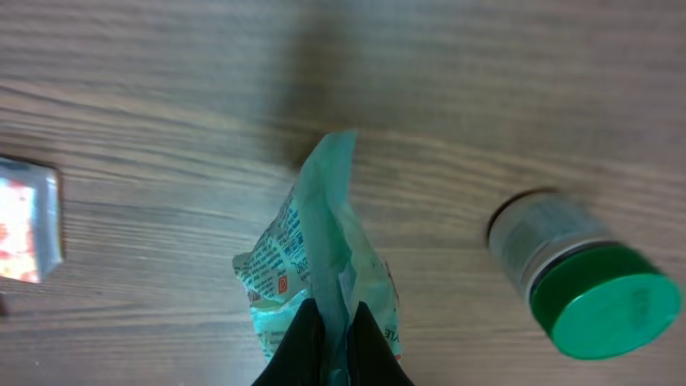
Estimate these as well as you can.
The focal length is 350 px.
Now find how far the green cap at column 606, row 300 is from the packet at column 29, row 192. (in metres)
Roughly 0.315 m.
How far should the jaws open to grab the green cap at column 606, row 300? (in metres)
Roughly 0.062 m.
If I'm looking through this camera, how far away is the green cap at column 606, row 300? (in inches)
Roughly 6.9 in.
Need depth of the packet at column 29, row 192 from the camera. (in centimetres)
Roughly 19.2 cm.
